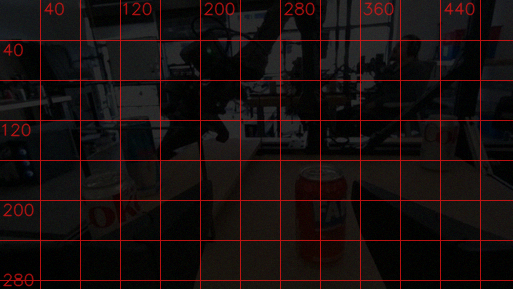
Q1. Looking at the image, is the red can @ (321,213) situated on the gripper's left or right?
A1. right

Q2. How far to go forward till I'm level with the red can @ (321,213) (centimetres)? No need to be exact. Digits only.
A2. 17

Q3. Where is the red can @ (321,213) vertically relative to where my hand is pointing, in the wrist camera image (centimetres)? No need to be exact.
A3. down: 12

